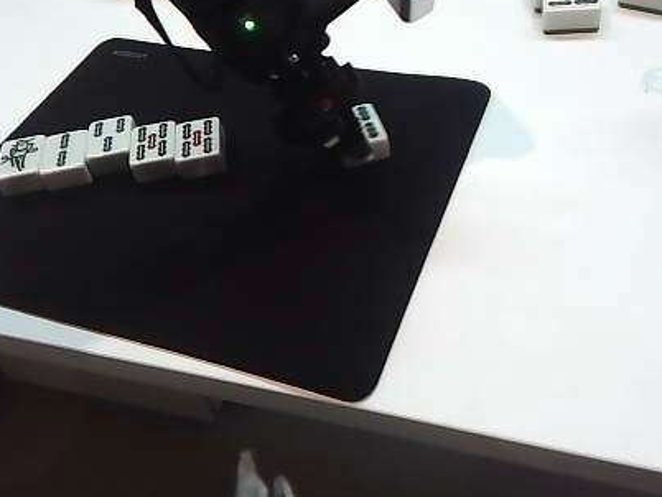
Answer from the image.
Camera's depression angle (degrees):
48 deg
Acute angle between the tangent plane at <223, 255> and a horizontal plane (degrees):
0 deg
